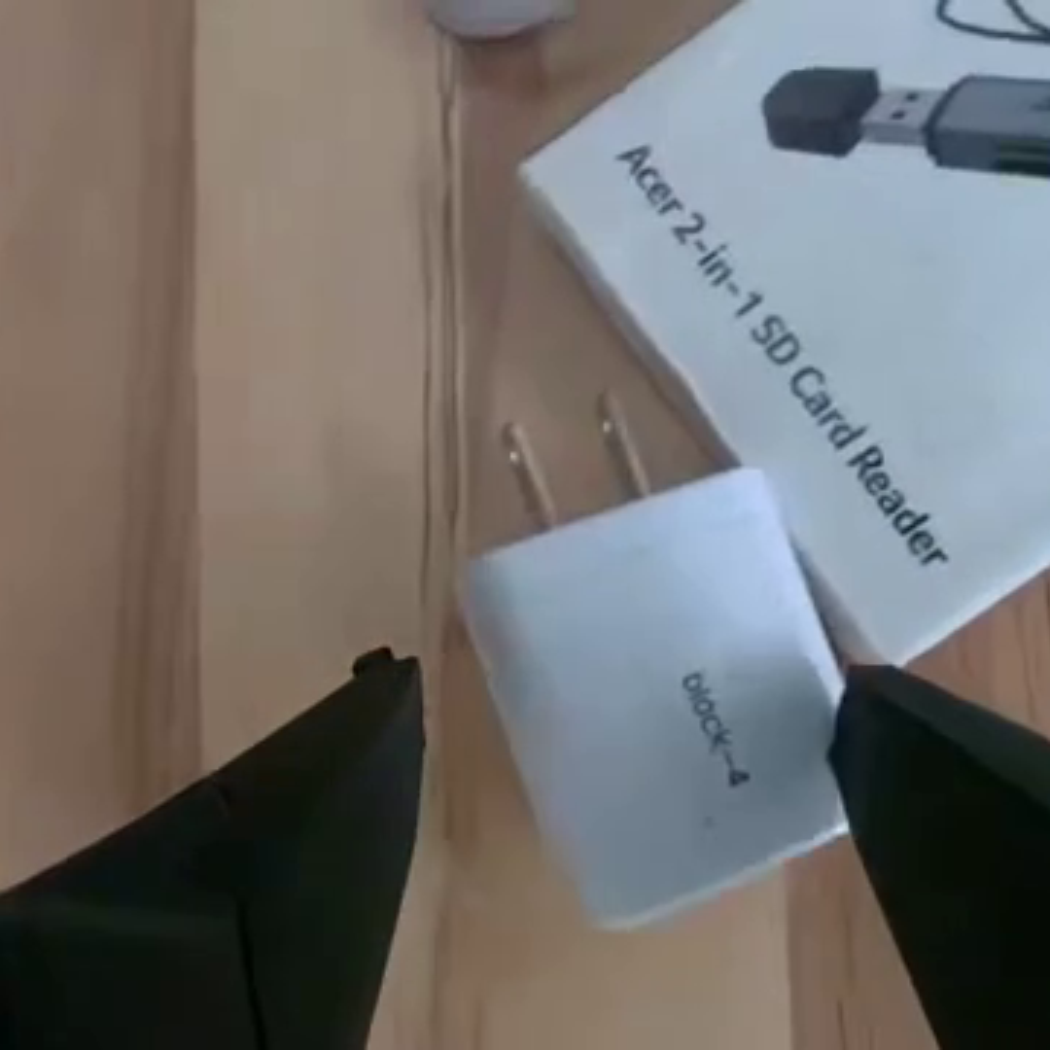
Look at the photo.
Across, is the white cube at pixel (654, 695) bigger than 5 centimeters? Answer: Nope.
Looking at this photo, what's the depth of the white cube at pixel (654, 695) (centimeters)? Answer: 11 centimeters.
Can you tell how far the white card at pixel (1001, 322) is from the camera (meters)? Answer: 0.12 meters.
